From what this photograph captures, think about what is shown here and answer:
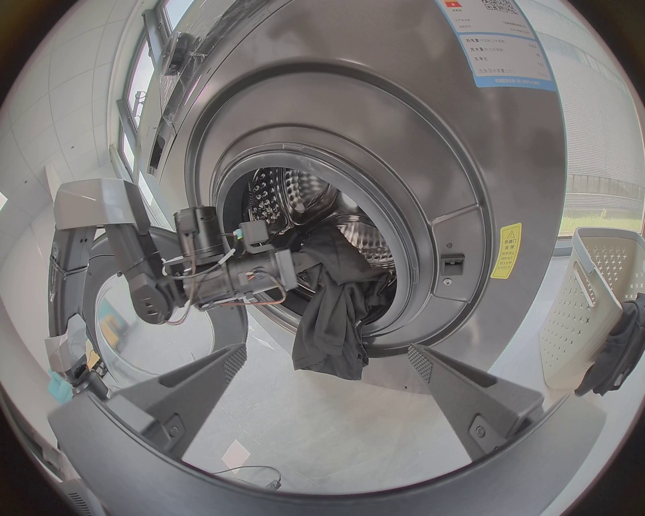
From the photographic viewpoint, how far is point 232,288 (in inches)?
8.09

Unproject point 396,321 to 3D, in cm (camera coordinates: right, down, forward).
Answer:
(10.2, 8.8, 22.1)

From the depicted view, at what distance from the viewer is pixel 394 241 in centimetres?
15.2

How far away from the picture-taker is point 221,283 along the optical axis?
0.198m

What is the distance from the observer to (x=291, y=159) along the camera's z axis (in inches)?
5.65

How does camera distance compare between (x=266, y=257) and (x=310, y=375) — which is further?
(x=310, y=375)

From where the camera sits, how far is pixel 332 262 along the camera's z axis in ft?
0.809

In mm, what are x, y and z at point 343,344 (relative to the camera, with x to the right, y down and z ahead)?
(34, 139, 261)

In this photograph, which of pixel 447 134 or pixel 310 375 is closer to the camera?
pixel 447 134

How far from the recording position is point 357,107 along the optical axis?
0.097 m

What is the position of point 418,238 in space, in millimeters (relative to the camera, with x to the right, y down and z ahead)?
(85, -17, 143)

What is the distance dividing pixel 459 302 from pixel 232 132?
30.5 centimetres

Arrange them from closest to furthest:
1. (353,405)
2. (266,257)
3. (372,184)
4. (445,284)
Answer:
(372,184) → (445,284) → (266,257) → (353,405)

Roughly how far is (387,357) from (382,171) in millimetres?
308

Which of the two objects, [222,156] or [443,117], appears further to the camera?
[222,156]

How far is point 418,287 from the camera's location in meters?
0.173

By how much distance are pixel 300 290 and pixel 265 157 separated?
11.92 inches

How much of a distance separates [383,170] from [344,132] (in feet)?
0.137

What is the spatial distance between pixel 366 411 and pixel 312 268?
0.466m

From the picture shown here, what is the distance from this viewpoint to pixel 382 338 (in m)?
0.265

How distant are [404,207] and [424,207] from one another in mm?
16

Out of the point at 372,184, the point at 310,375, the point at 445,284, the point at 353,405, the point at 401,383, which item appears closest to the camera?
the point at 372,184

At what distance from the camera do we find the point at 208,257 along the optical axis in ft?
0.617
